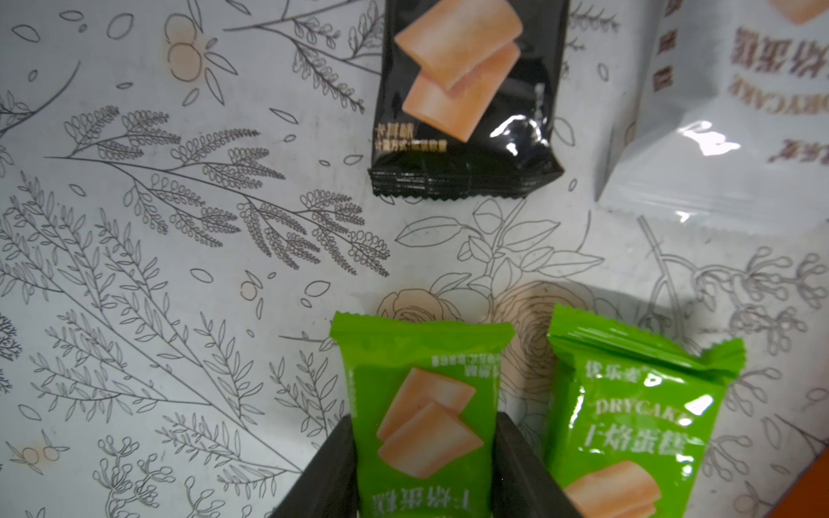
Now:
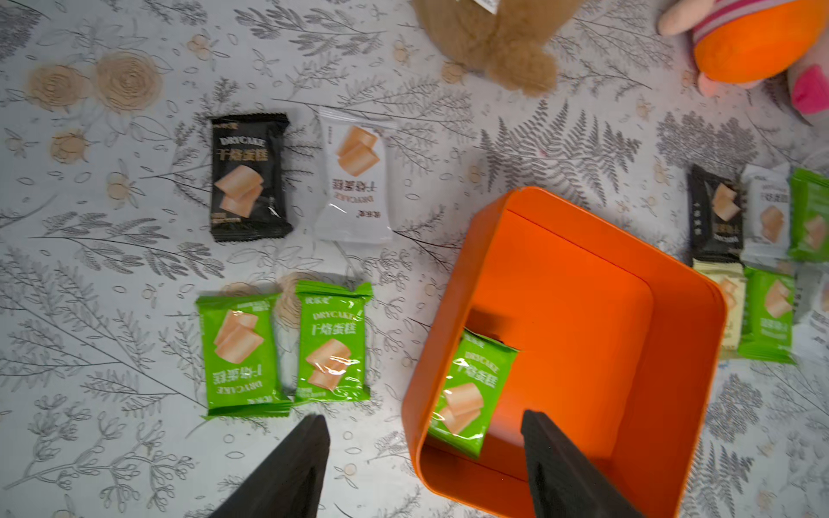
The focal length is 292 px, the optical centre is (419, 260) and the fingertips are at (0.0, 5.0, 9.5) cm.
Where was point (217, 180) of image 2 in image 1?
[401, 30]
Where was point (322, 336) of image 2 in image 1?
[607, 450]
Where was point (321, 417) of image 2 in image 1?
out of view
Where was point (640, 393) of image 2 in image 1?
out of view
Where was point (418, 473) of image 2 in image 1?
out of view
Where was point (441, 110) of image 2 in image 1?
out of view
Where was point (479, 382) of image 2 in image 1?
out of view
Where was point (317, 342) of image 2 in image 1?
[591, 462]
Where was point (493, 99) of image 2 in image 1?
out of view
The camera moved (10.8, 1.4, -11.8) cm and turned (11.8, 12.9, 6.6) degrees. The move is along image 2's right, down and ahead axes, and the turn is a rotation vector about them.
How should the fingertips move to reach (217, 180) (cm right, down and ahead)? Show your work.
Match in image 1: (401, 30)
Lens distortion: small
Corrected for the turn = (401, 30) rotated by (-11.8, -12.9, -6.6) degrees = (318, 114)
Parallax in x = 318 - 217 = 101 px
Pixels from centre = 318 - 419 = -101 px
Depth = (focal length * move right - pixels from centre * move ahead) / parallax = (292 * 10.8 - (-101) * (-11.8)) / 101 = (3153.6 - 1191.8) / 101 = 1961.8 / 101 = 19.4 cm
Right of the camera ~ -13.4 cm
Down from the camera ~ -5.0 cm
From the fingertips = (right, down, depth) - fingertips = (-13.4, -5.0, 19.4) - (0.0, 5.0, 9.5) = (-13.4, -10.0, 9.9) cm
Would the fingertips close on that exact spot? no
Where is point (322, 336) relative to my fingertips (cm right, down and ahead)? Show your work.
Match in image 1: (607, 450)
Lens distortion: small
Corrected for the turn = (607, 450) rotated by (-11.8, -12.9, -6.6) degrees = (569, 495)
Parallax in x = 569 - 322 = 247 px
Pixels from centre = 569 - 419 = 150 px
Depth = (focal length * move right - pixels from centre * move ahead) / parallax = (292 * 10.8 - 150 * (-11.8)) / 247 = (3153.6 - (-1770)) / 247 = 4923.6 / 247 = 19.9 cm
Right of the camera ~ -6.6 cm
Down from the camera ~ 4.8 cm
From the fingertips = (right, down, depth) - fingertips = (-6.6, 4.8, 19.9) - (0.0, 5.0, 9.5) = (-6.6, -0.2, 10.4) cm
Would the fingertips close on that exact spot? no
